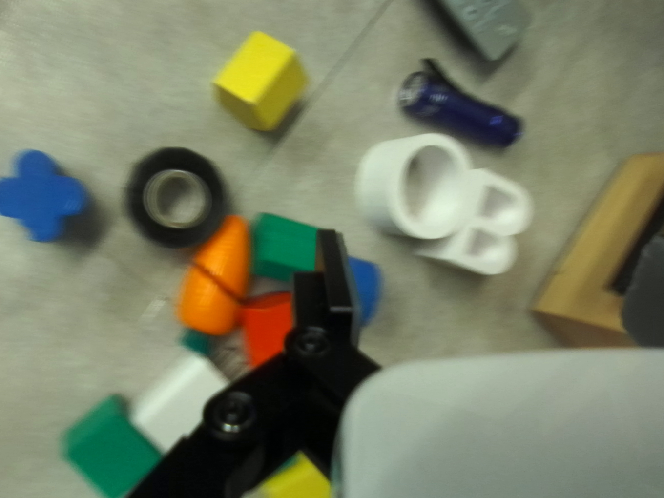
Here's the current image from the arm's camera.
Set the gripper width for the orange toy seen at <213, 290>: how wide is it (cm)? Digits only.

3.3

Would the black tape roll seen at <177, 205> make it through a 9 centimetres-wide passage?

Yes

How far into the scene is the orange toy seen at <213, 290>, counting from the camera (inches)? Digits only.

11.4

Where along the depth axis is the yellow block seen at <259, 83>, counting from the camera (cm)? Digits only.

28.6

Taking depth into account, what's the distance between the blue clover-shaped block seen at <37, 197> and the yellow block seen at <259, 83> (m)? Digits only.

0.129

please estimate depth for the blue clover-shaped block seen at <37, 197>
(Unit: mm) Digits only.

251

